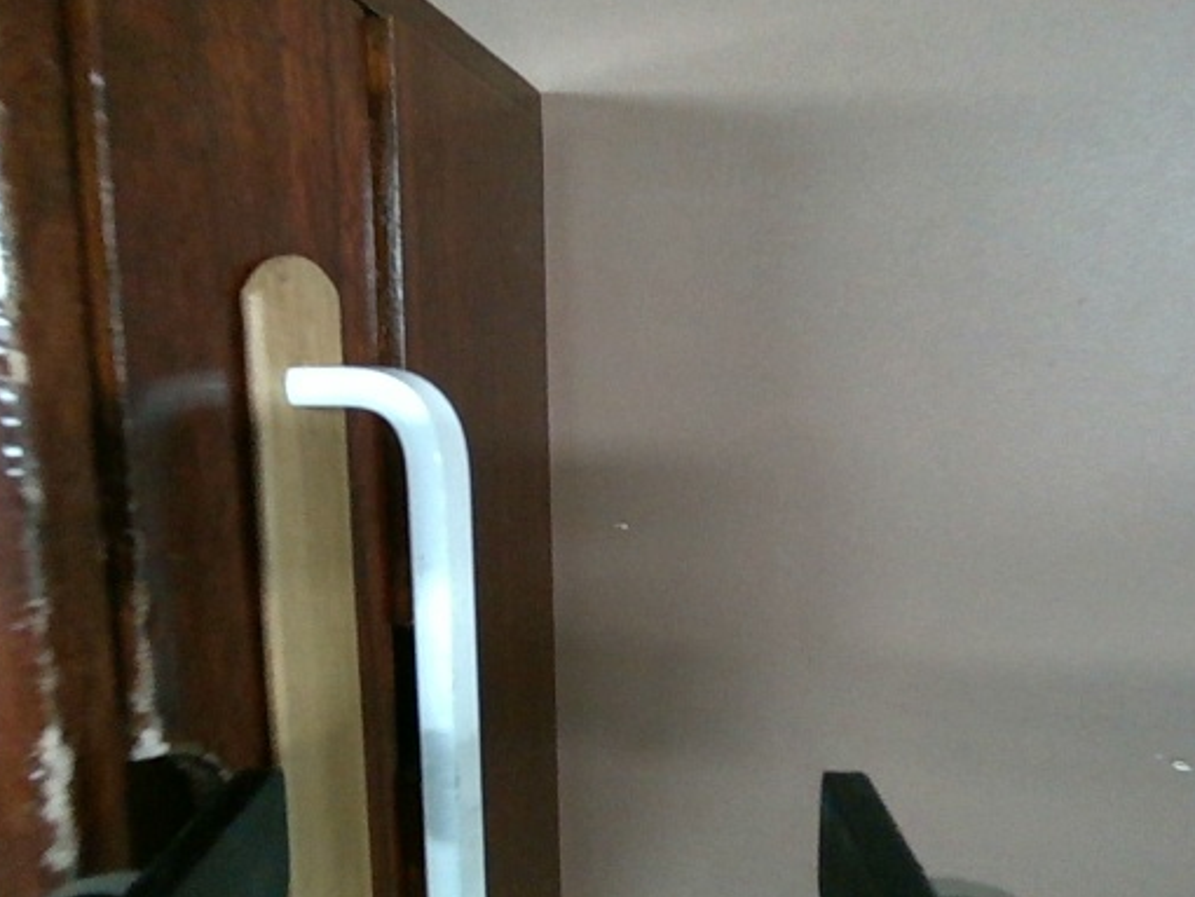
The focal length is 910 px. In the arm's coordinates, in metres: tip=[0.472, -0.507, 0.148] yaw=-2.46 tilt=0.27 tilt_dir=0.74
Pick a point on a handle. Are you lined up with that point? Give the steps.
Handle: at (422, 418)
Going straight down, the gripper lands at: (703, 607)
Gap right in the picture ≈ -0.024 m
Gap up in the picture ≈ 0.072 m
Picture right, in the arm's axes = (cos(yaw), sin(yaw)) = (cos(-2.46), sin(-2.46)) = (-0.777, -0.630)
Picture up, in the arm's axes = (-sin(yaw), cos(yaw)) = (0.630, -0.777)
Move = gap right × picture right + gap up × picture up = -0.024 × (-0.777, -0.630) + 0.072 × (0.630, -0.777) = (0.064, -0.041) m
Goal = tip + move = (0.472, -0.507) + (0.064, -0.041) = (0.536, -0.548) m
Distance to move = √(0.064² + (-0.041)²) = 0.076 m
Lined up (within 0.02 m)? 0.076 ≥ 0.02, so no
